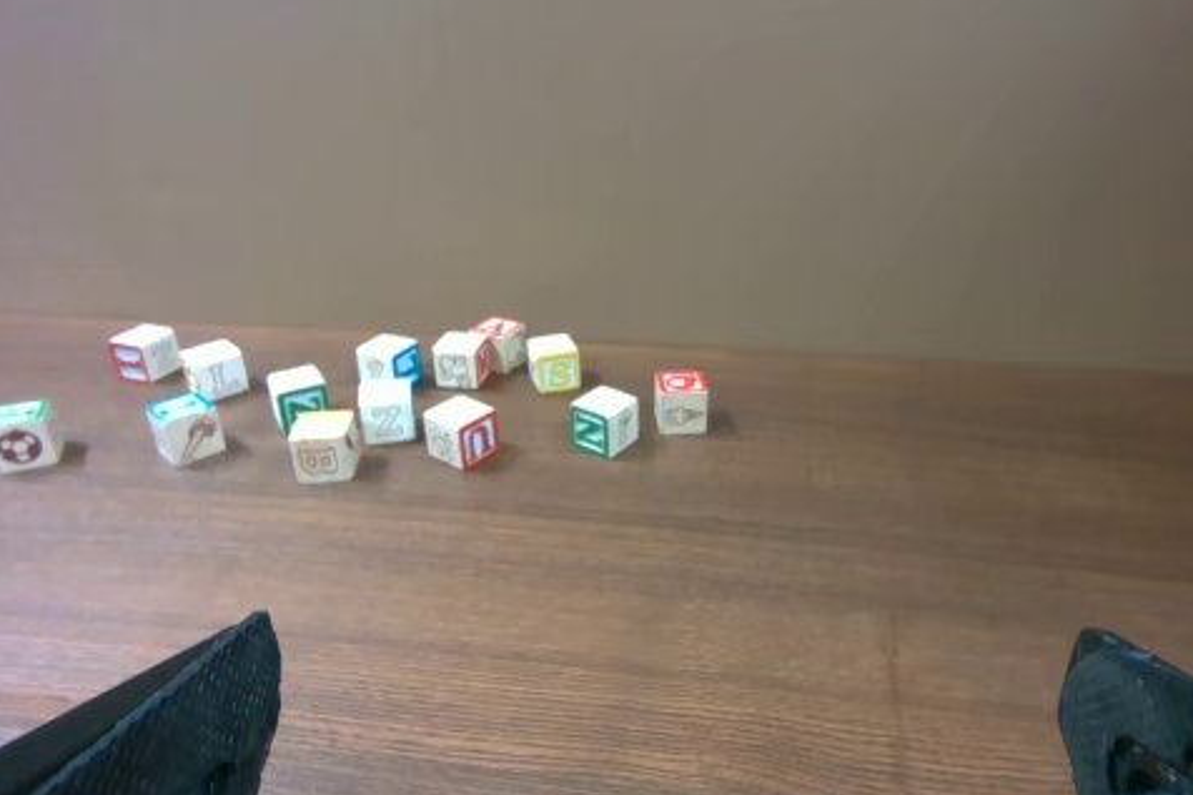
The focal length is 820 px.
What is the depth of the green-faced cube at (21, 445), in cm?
46.7
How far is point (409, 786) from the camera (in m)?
0.287
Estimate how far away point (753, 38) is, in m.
0.538
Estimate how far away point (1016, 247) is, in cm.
58.3
